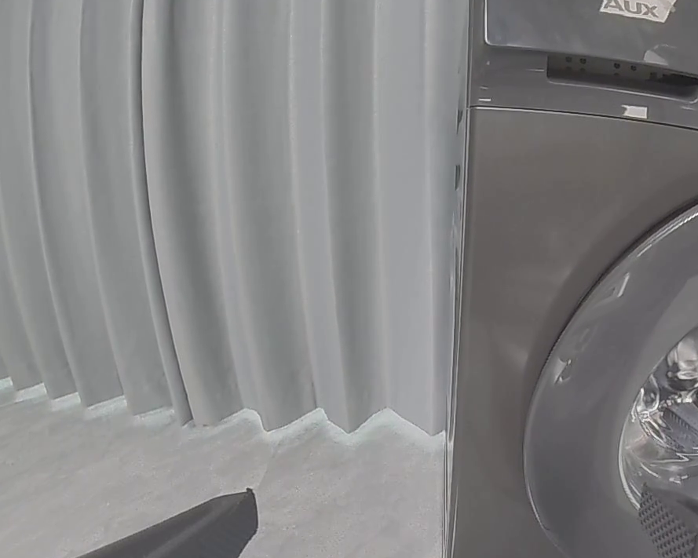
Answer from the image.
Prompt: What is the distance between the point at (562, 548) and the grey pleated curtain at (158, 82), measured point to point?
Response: 103.2 cm

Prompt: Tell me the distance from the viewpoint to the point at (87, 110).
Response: 85.1 cm

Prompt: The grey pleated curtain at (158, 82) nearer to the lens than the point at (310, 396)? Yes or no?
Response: yes

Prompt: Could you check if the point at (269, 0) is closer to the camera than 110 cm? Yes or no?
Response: yes

